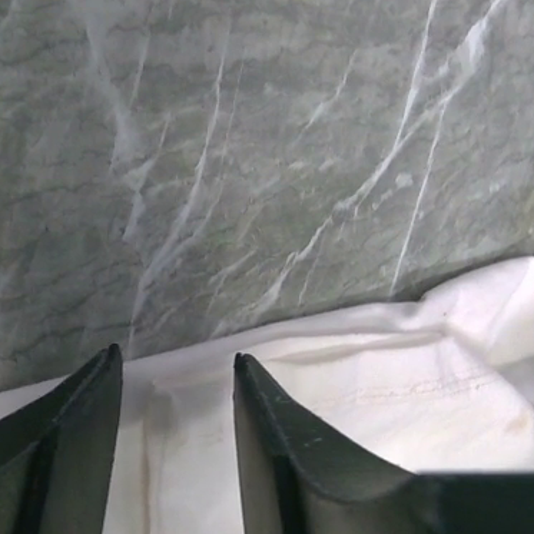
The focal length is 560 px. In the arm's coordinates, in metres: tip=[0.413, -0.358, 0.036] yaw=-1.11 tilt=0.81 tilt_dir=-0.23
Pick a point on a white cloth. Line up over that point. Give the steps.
White cloth: at (450, 380)
Spot straight below the gripper: (143, 342)
Offset right in the image ≈ 0.114 m
Offset up in the image ≈ -0.029 m
Image right, in the arm's axes = (cos(yaw), sin(yaw)) = (cos(-1.11), sin(-1.11)) = (0.445, -0.896)
Image up, in the arm's axes = (-sin(yaw), cos(yaw)) = (0.896, 0.445)
Move = offset right · image right + offset up · image up = 0.114 · (0.445, -0.896) + (-0.029) · (0.896, 0.445) = (0.025, -0.115) m
New position = tip + move = (0.413, -0.358) + (0.025, -0.115) = (0.438, -0.473) m
Distance to move = √(0.025² + (-0.115)²) = 0.118 m
Lined up already (within 0.02 m)? 0.118 ≥ 0.02, so no
